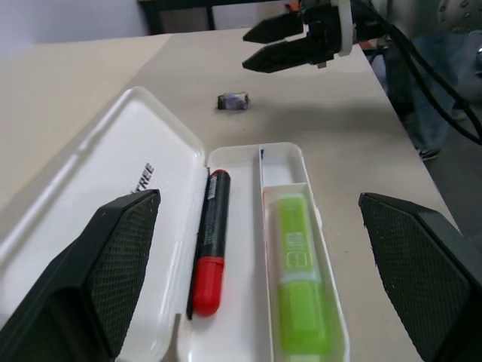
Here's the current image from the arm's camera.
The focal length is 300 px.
What's the minimum gripper opening that fits around the bright red cap at (208, 286)? A rough figure will do. Use a full sentence. To fit around the bright red cap at (208, 286), the fingers should spread 15 millimeters.
Give me the range from the camera to the bright red cap at (208, 286). A rough figure will do. Use a full sentence. The distance from the camera to the bright red cap at (208, 286) is 172 millimeters.
How far away from the viewer does the flat translucent light green marker at (299, 274) sit? A rough figure will do. Use a full sentence. Seen from the camera, the flat translucent light green marker at (299, 274) lies at a depth of 172 millimeters.
Tell me how long the bright red cap at (208, 286) is, end to end. A rough figure will do. Use a full sentence. The estimate for the length of the bright red cap at (208, 286) is 34 millimeters.
